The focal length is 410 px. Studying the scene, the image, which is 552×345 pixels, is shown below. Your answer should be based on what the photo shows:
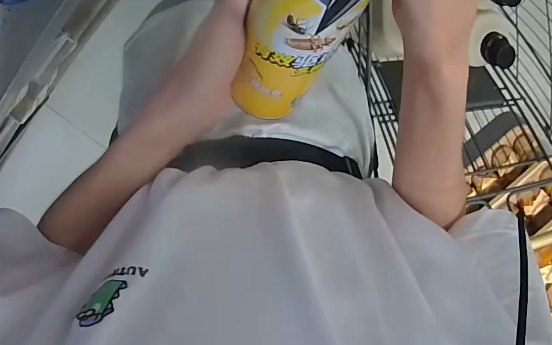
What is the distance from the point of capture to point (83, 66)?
1.25 m

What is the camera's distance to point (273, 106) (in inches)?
12.43

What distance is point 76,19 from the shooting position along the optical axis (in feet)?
2.47

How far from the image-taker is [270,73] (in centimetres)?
28.7

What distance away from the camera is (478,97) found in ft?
3.00

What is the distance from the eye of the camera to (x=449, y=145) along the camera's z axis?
262 millimetres

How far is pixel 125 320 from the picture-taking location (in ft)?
0.67
